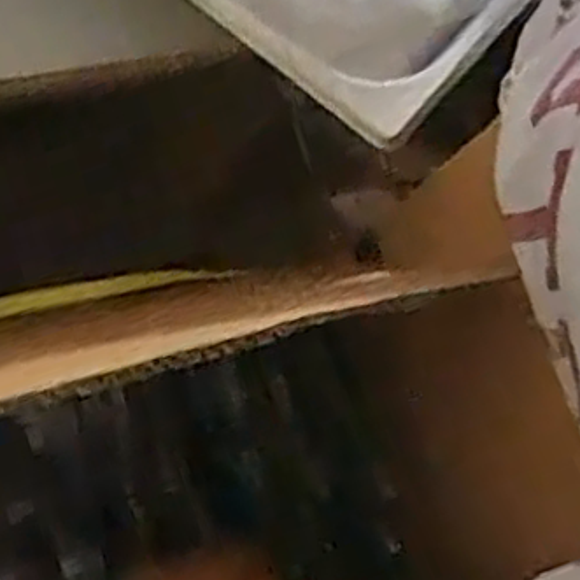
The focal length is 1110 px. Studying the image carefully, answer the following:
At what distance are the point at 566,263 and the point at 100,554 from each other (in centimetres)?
46.7

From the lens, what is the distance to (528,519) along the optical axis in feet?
2.084

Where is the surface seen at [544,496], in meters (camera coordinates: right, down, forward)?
(0.136, 0.111, 0.635)

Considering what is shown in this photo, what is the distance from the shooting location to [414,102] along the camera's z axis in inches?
22.24

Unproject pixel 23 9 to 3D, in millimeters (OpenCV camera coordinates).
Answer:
(-154, -163, 620)

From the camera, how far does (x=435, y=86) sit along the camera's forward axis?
57.0 cm

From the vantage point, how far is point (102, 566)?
730 millimetres

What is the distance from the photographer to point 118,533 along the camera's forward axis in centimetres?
73.2

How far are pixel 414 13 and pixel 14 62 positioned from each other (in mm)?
229

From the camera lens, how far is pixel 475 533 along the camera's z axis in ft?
2.114

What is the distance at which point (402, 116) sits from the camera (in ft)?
1.846

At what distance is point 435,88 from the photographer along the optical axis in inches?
22.40

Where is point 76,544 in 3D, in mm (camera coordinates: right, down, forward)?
(-140, 165, 728)

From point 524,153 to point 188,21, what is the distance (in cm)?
28.9

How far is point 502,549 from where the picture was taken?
630 mm

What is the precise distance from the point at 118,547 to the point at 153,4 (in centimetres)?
35.1
